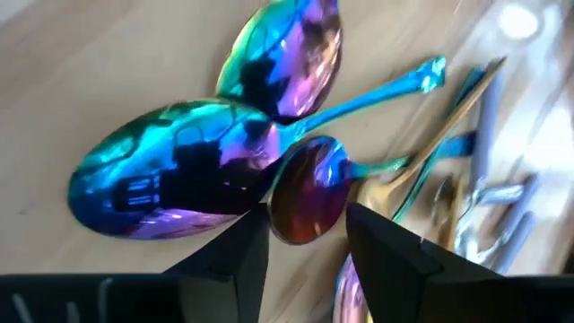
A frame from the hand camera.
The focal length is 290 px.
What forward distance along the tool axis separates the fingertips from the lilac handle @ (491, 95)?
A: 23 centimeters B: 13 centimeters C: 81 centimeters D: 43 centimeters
B
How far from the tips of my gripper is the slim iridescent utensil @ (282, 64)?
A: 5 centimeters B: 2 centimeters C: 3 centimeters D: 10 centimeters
A
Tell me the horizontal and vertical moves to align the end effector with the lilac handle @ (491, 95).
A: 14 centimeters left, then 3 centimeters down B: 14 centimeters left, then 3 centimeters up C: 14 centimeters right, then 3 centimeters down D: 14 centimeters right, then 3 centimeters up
D
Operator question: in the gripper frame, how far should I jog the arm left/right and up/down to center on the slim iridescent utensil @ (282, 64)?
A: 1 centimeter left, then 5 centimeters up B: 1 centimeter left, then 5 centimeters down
A
